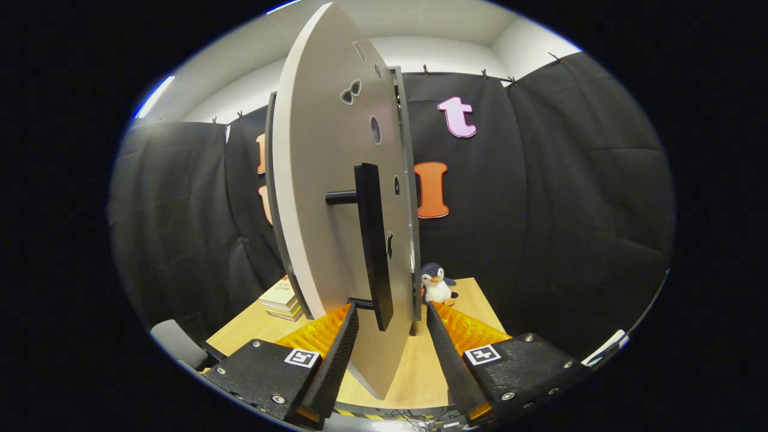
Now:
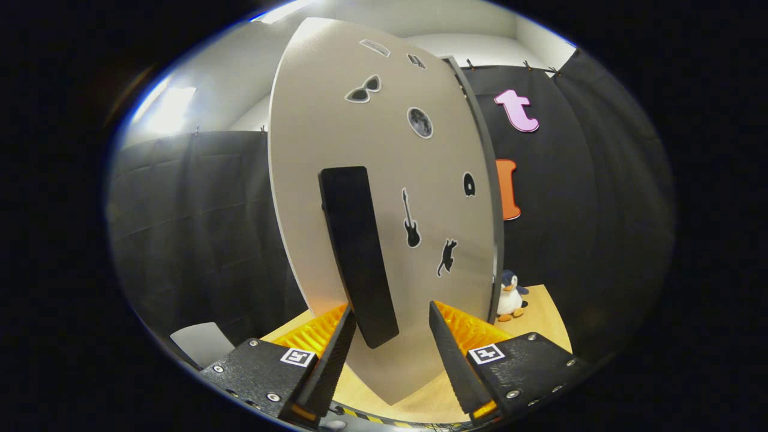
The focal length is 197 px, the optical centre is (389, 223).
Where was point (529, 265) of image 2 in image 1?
[455, 259]
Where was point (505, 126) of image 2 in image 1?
[441, 131]
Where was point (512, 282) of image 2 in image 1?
[439, 274]
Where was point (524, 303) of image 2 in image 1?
[454, 294]
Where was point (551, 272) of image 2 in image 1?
[479, 266]
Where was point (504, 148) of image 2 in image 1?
[436, 152]
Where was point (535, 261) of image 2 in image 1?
[462, 255]
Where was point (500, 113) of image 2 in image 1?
[440, 119]
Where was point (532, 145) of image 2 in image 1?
[466, 150]
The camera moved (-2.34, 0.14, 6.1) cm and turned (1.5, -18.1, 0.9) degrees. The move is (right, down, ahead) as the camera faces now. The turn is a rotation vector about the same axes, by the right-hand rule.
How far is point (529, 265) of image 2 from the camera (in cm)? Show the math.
Match in image 1: (455, 259)
Lens distortion: too large to triangulate
Estimated depth ≈ 73.8 cm
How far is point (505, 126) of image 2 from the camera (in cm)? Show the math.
Match in image 1: (441, 131)
Lens distortion: too large to triangulate
Estimated depth ≈ 64.4 cm
